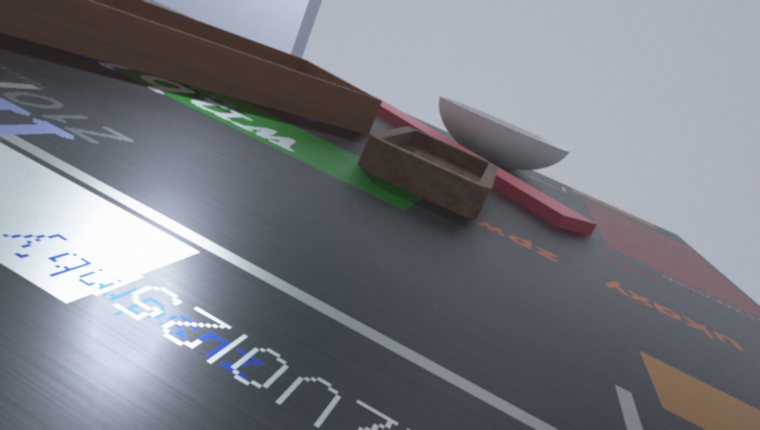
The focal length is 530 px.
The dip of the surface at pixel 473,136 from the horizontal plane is 45 deg.
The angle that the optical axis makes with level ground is 16 deg.
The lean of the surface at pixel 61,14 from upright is 0 deg.
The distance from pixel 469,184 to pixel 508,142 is 215 millimetres.
